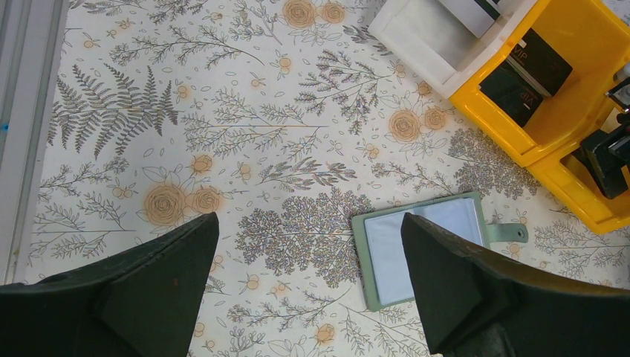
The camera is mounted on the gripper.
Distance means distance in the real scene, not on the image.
How much distance lies between the point at x=270, y=111 and the point at x=269, y=61, point to point?
Answer: 5.9 centimetres
depth from camera for the point at x=573, y=194
Answer: 35.7 centimetres
How far away does the point at x=70, y=172 sit from the point where this was shot?
Answer: 31.5 centimetres
Is the point at x=358, y=297 more distant from the camera than 72 centimetres?
Answer: No
I need to know if the point at x=51, y=184 is closer than 20 centimetres to the camera.
Answer: No
From where this photo was taken, how far away is the point at x=270, y=111?
Answer: 35.4 centimetres
Along the viewing direction, how far away is the point at x=269, y=61?
Answer: 36.0 centimetres
